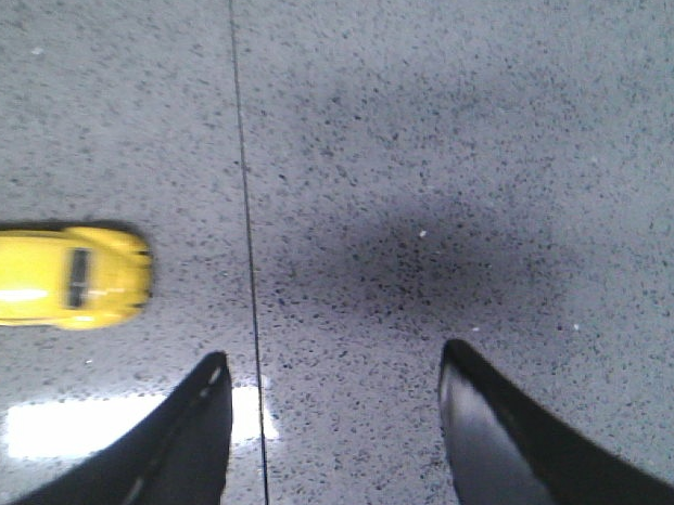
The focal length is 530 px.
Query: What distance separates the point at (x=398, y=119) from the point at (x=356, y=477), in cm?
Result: 18.1
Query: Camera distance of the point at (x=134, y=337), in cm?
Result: 26.0
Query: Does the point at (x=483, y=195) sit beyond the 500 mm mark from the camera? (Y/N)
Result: N
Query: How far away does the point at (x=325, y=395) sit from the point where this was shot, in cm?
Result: 26.7
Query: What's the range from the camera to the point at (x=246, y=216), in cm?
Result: 26.9
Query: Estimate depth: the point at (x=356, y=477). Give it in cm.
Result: 26.6
